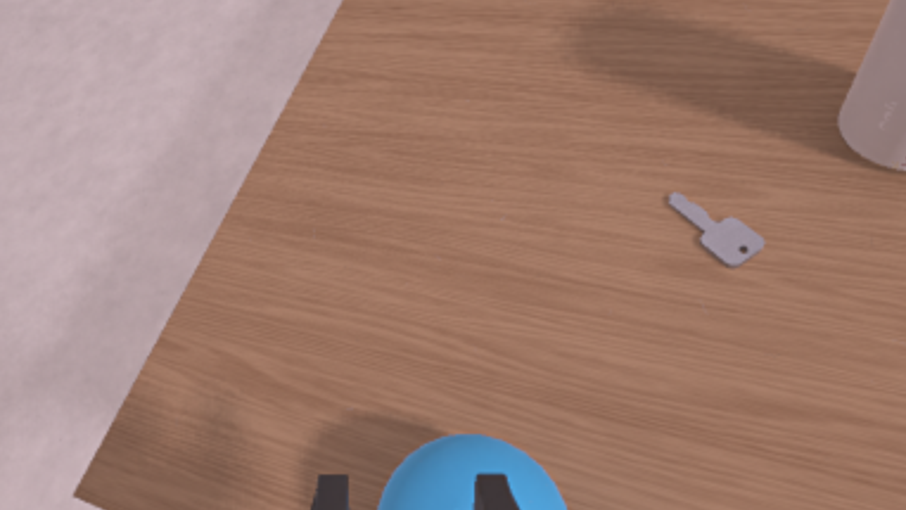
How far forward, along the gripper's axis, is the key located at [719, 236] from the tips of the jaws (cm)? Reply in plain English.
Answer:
Only counting the approach direction, the key located at [719, 236] is forward of the fingertip plane by 16.6 cm.
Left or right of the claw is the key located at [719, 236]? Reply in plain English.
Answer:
In this image, the key located at [719, 236] sits on the gripper's right.
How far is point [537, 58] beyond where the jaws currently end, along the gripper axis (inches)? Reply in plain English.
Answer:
In the pointing direction, the distance still to close between the jaws and point [537, 58] is 11.3 in.
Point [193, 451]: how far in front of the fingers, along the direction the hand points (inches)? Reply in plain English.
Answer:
The fingertips would come level with point [193, 451] after a forward move of 5.9 in.
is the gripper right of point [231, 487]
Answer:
yes
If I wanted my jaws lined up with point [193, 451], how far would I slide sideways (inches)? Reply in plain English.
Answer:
To be in line with point [193, 451], the fingertips should slide 3.5 in to the left.
